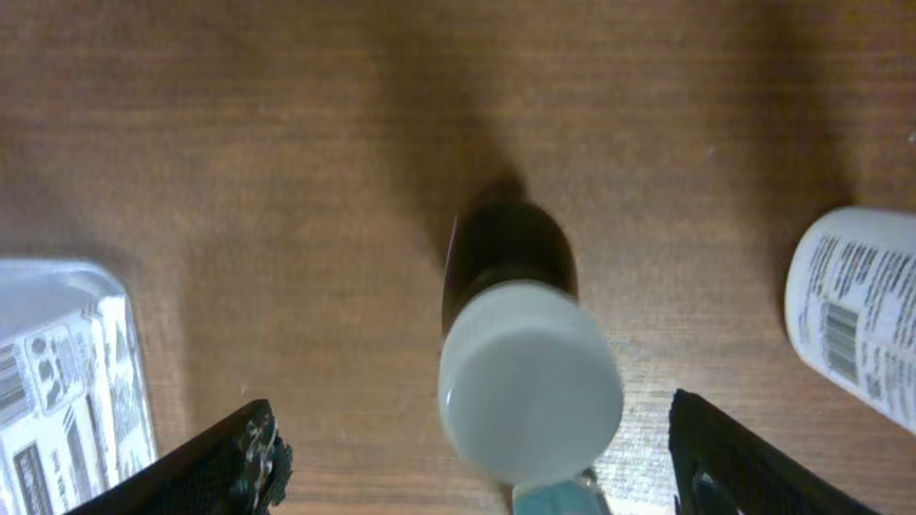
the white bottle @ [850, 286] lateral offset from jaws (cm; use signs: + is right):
+12.6
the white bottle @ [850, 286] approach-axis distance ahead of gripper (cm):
5.8
